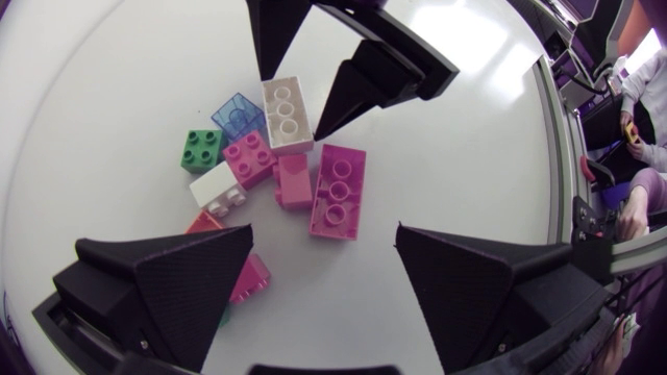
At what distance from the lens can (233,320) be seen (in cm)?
14.3

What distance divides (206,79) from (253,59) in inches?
2.09

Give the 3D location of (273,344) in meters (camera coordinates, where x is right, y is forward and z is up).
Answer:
(-0.036, 0.139, -0.130)

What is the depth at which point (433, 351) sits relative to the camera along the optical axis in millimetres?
139

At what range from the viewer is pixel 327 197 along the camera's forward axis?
0.162 meters

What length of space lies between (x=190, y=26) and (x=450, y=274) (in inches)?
14.30

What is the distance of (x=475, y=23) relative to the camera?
11.49 inches

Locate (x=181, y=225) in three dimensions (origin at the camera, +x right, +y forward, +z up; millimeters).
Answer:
(-113, 163, -45)

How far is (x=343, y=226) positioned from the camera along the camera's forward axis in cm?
15.6

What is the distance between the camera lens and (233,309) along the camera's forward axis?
0.145 meters

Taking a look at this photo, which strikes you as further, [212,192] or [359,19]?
[212,192]

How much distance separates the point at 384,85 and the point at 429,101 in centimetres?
14.2

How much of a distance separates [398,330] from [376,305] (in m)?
0.031

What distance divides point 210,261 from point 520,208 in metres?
0.276

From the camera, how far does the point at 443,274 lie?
0.214 ft

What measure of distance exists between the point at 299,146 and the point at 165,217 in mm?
128

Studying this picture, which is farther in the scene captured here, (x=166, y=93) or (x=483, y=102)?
(x=483, y=102)

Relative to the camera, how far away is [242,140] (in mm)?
168

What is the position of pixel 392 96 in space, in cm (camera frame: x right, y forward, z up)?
(3.2, 10.3, 3.4)

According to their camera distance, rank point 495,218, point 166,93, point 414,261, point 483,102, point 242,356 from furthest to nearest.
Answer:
point 483,102 > point 166,93 > point 495,218 > point 242,356 > point 414,261

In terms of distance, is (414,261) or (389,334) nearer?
(414,261)

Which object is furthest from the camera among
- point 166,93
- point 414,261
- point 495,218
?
point 166,93

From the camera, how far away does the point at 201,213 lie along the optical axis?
144 mm
